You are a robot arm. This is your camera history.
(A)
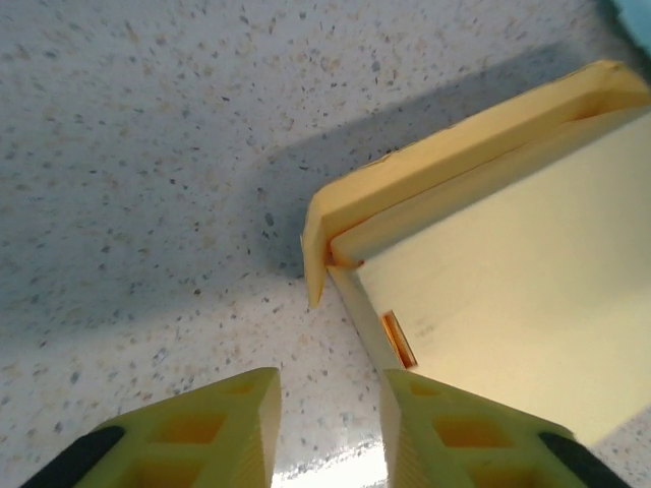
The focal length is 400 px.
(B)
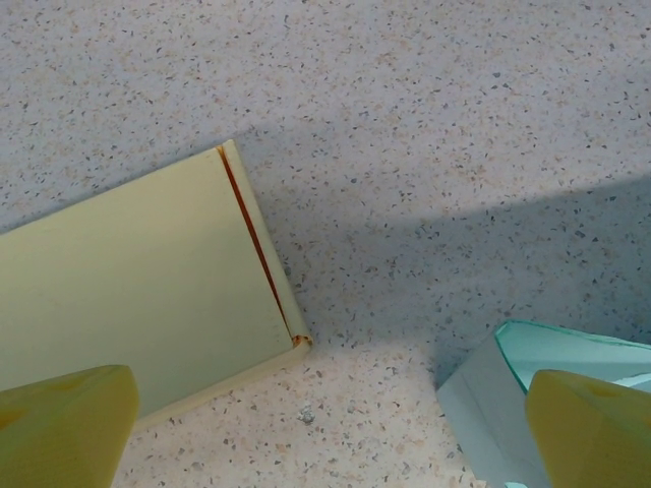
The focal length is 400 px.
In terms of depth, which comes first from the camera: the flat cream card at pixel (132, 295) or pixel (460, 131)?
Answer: It's the flat cream card at pixel (132, 295).
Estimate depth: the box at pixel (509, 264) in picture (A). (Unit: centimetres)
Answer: Looks like 14.0 centimetres.
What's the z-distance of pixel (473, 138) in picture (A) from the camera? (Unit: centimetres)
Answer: Approximately 16.2 centimetres.
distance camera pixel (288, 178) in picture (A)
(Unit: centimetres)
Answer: It's roughly 16.9 centimetres from the lens.
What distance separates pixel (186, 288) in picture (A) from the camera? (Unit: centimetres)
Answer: It's roughly 15.8 centimetres from the lens.
